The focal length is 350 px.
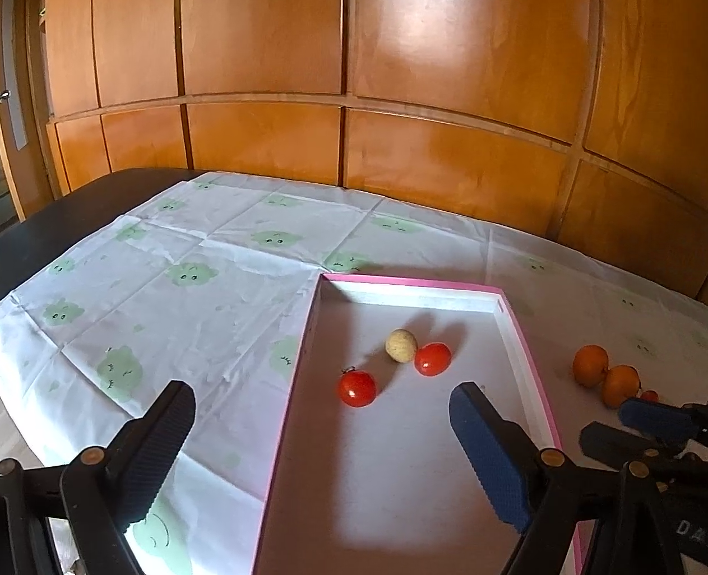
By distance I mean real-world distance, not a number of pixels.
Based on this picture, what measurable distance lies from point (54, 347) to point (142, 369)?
0.399 feet

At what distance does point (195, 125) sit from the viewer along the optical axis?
2.072ft

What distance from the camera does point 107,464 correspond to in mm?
58

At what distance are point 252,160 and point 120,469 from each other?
2.194ft

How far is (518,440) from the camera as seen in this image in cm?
8.0

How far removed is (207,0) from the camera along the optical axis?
44.9 centimetres

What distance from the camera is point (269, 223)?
1.523ft

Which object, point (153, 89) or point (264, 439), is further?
point (153, 89)

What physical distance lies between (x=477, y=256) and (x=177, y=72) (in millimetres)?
693

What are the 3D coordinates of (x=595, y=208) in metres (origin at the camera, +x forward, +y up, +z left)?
(0.455, 0.127, -0.400)

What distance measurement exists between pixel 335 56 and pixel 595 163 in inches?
17.70

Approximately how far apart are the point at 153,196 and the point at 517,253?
0.625 meters

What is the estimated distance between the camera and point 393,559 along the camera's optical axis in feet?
0.510

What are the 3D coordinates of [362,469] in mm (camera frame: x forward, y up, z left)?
(204, -120, -8)

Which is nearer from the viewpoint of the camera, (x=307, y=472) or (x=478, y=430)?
(x=478, y=430)

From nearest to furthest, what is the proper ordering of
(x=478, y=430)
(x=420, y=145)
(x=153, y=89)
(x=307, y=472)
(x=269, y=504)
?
(x=478, y=430) → (x=269, y=504) → (x=307, y=472) → (x=420, y=145) → (x=153, y=89)

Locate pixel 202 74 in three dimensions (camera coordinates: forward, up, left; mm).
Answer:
(555, 438, 299)

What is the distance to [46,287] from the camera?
12.70 inches

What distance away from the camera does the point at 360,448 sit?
0.713ft

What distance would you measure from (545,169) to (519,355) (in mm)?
344

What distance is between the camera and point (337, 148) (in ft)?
1.863

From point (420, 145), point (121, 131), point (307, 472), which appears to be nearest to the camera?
point (307, 472)

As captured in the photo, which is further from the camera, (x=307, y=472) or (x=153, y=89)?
(x=153, y=89)
